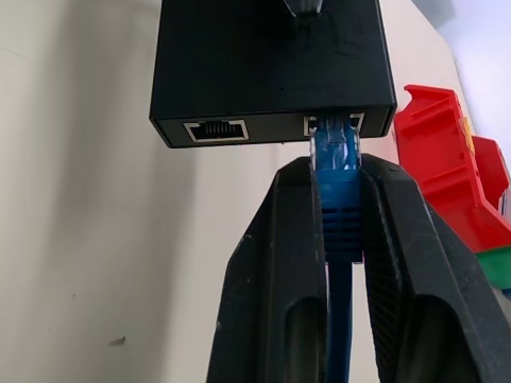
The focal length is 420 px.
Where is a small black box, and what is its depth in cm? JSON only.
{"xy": [247, 72], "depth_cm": 10.8}
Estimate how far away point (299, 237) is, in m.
0.066
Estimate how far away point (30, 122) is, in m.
0.175
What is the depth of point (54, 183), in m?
0.173
